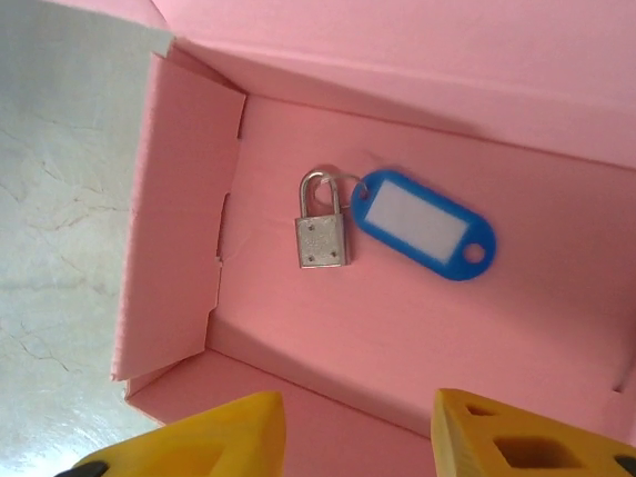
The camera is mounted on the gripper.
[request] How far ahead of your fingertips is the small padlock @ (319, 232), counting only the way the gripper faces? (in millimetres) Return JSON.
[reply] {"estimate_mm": 67}
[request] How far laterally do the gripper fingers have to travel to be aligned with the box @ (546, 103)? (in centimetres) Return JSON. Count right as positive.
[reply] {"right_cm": 4.2}
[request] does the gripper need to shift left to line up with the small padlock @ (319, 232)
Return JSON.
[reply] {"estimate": true}
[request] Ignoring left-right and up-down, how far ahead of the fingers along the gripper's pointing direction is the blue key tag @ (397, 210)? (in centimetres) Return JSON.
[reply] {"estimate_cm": 6.3}
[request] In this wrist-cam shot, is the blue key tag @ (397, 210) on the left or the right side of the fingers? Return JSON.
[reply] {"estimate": "right"}
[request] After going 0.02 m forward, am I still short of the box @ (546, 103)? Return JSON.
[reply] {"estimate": true}
